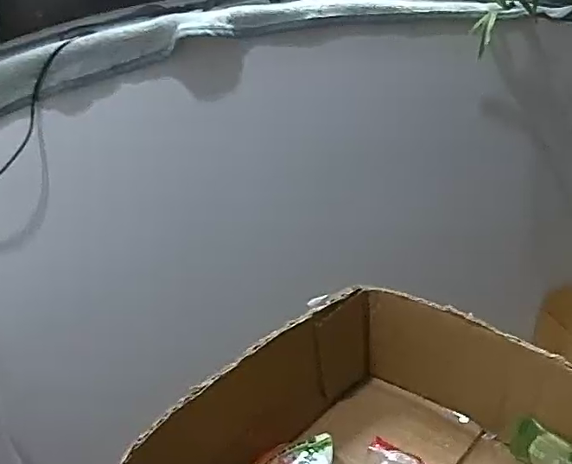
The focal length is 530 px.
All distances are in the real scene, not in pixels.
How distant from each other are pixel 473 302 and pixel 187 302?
397mm

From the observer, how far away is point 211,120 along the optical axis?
1.741 ft

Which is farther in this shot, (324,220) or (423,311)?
(324,220)

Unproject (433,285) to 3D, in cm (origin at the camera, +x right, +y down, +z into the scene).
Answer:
(19.5, 6.9, 68.7)

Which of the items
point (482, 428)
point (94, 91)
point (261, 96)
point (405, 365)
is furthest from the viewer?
point (261, 96)

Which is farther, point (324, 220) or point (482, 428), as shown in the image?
point (324, 220)

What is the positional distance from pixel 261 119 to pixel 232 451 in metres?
0.383

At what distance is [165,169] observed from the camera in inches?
21.15

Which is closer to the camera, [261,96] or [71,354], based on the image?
[261,96]

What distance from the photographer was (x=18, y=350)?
0.562m

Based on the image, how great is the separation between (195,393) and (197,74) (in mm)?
377

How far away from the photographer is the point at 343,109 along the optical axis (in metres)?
0.560

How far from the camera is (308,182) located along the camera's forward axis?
0.584 metres

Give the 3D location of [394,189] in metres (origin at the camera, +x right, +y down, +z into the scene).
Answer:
(0.124, -0.051, 0.615)

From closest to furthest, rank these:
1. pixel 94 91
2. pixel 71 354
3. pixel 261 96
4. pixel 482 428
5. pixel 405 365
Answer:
1. pixel 482 428
2. pixel 405 365
3. pixel 94 91
4. pixel 261 96
5. pixel 71 354

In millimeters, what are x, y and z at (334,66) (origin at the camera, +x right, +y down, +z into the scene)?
(42, -173, 537)

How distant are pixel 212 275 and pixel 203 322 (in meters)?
0.060

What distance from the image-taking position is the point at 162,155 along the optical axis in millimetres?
532

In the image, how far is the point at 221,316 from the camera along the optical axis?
61.9cm

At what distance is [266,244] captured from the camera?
23.61 inches

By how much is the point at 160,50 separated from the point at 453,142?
0.347 metres

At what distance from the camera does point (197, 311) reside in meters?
0.608

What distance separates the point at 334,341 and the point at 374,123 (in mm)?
365
